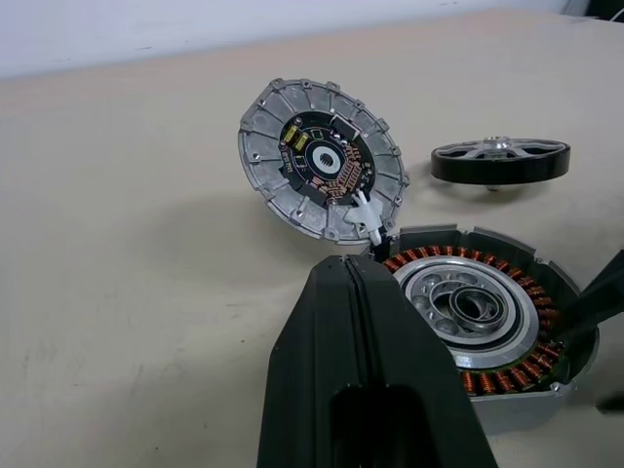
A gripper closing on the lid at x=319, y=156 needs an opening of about 83 mm.
